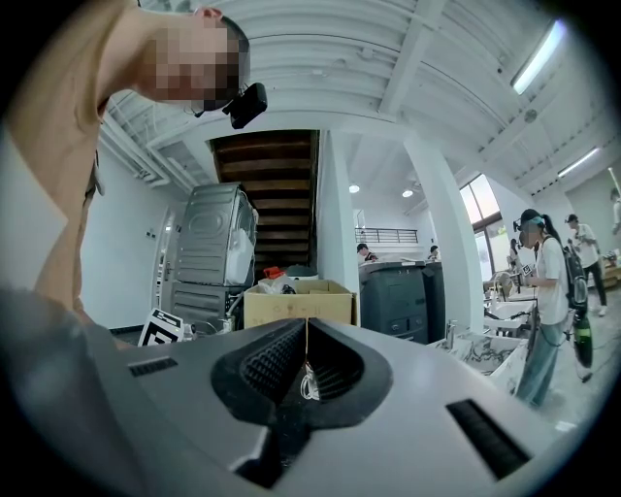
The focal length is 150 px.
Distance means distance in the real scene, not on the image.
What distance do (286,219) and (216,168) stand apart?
1.22 meters

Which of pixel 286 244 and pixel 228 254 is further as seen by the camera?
pixel 286 244

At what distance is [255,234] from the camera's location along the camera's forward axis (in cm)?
148.9

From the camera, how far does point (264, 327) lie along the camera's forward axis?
84 millimetres

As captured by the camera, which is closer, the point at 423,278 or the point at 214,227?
the point at 214,227

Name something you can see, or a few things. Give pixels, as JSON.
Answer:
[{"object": "cup", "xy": [309, 385]}]

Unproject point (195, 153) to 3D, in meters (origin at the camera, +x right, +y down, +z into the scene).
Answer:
(-1.440, -1.158, 1.386)

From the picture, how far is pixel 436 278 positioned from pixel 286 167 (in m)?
2.06

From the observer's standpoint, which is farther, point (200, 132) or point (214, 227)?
point (200, 132)

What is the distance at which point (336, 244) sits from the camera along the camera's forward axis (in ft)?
3.77

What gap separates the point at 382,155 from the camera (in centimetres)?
302.8

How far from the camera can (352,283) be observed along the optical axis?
0.88 metres

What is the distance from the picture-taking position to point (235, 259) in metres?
1.01

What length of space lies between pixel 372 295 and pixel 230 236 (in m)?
1.16

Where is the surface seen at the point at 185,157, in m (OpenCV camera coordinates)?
(-1.788, -1.269, 1.543)

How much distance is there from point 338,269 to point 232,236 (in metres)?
0.84

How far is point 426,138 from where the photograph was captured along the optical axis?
1.04 m

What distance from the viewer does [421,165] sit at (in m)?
1.10
